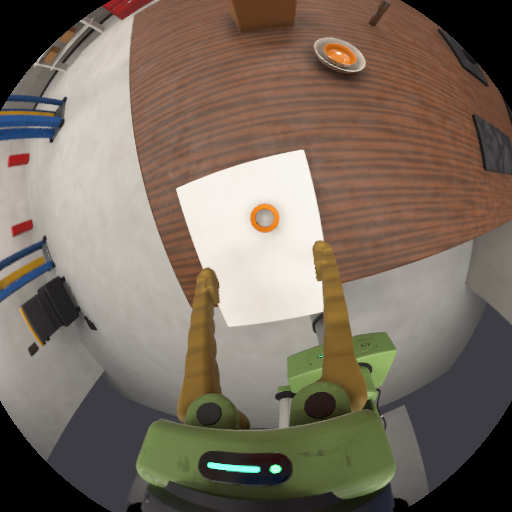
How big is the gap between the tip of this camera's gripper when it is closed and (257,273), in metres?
0.22

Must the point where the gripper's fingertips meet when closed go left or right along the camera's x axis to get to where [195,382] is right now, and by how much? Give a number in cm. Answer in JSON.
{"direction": "left", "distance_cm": 3.2}

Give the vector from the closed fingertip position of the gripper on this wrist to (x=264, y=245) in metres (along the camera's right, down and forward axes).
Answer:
(0.010, -0.031, 0.195)

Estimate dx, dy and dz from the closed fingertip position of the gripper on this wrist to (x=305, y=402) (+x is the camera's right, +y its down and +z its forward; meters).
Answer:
(0.007, 0.034, -0.135)

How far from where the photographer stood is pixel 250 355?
189.3 cm

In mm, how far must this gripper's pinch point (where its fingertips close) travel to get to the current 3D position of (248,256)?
208

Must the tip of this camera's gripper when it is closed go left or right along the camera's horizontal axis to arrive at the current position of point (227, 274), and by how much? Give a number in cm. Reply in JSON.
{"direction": "left", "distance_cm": 7.3}

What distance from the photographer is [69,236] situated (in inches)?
63.56

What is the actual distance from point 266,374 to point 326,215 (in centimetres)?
238.6

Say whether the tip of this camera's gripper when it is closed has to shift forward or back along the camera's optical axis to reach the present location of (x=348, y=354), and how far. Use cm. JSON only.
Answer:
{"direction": "back", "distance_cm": 12.2}

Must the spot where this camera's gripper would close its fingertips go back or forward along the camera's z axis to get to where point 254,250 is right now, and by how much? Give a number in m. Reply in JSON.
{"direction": "forward", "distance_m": 0.201}

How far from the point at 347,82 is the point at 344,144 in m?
0.17

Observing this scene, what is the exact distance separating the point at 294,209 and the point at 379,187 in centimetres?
20.8

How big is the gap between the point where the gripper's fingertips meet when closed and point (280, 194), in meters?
0.20

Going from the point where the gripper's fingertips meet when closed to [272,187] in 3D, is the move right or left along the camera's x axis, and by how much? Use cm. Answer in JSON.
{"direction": "right", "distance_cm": 2.4}

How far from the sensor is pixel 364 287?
1.44m

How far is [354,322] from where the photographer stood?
1594 millimetres

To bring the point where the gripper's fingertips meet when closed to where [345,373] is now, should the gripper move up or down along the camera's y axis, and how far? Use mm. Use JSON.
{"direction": "down", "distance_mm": 30}

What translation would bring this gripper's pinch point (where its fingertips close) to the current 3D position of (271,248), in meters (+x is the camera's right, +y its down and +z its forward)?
(0.024, -0.025, 0.196)

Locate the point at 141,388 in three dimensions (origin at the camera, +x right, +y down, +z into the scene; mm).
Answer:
(-3082, 3567, 3108)
